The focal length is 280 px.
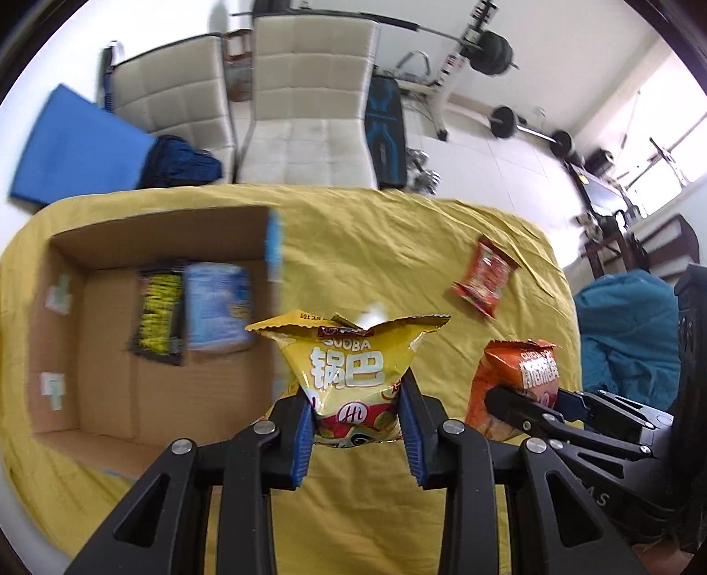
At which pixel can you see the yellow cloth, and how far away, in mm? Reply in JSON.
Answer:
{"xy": [376, 246], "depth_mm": 376}

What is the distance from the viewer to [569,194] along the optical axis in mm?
1819

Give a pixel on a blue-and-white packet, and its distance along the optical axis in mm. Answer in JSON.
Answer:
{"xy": [219, 305], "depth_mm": 271}

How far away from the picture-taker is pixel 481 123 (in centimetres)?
186.1

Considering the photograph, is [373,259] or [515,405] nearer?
[515,405]

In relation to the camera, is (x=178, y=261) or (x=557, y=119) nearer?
(x=178, y=261)

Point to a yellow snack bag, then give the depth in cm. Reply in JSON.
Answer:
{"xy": [350, 360], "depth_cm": 10.3}

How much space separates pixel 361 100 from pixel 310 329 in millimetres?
1013

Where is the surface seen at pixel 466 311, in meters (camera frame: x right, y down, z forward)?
(0.162, 0.034, 0.379)

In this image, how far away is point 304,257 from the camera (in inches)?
13.92

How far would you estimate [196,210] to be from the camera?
0.24m

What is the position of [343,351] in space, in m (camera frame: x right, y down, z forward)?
(-0.004, 0.024, 0.105)

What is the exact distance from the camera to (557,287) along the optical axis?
42.0 cm

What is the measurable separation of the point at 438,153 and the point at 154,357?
5.815 ft

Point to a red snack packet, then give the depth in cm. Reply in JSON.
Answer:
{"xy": [484, 276], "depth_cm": 37.0}

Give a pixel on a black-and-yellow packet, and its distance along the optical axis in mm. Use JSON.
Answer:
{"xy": [158, 317], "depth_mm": 276}

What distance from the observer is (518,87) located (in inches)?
62.62

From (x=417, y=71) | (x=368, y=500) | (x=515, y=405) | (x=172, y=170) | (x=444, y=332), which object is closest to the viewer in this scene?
(x=515, y=405)

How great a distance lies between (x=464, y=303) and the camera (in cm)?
38.3

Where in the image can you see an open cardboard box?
(107, 392)

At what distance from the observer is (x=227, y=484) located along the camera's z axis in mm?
47

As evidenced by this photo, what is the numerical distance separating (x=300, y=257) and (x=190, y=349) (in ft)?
0.59

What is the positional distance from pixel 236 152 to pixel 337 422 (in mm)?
961
